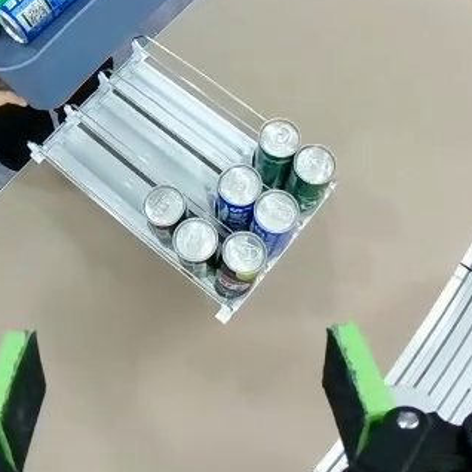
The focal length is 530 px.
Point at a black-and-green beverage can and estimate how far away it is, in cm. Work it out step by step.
Position in the image: (279, 138)
Opposite edges: (257, 146), (291, 158)
Apparent size = √((291 − 257)² + (158 − 146)²) = 36 px
Actual size ≈ 4.2 cm
Depth = focal length × actual size / apparent size = 530 × 4.2 / 36 = 61.8 cm
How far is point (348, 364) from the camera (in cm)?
12.1
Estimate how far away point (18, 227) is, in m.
0.752
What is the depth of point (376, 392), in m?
0.108
